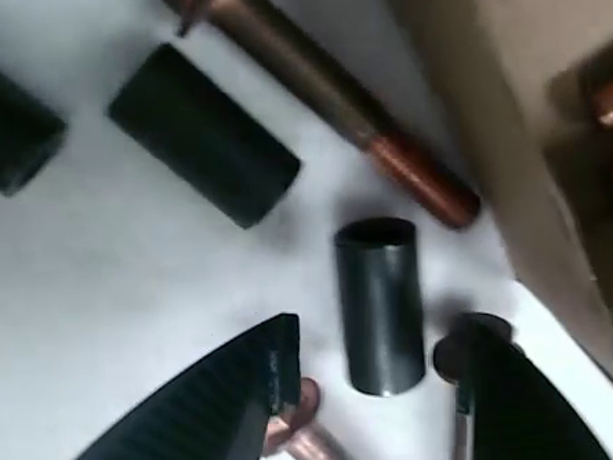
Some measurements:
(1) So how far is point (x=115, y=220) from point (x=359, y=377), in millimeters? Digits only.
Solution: 63
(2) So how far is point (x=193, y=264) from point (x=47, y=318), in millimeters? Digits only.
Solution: 35
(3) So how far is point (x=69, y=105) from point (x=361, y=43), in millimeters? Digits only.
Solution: 59
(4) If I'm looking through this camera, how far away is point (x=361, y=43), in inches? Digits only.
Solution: 4.9
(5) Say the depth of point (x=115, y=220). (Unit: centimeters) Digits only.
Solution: 13.5
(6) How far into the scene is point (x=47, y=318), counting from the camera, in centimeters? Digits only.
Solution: 14.2
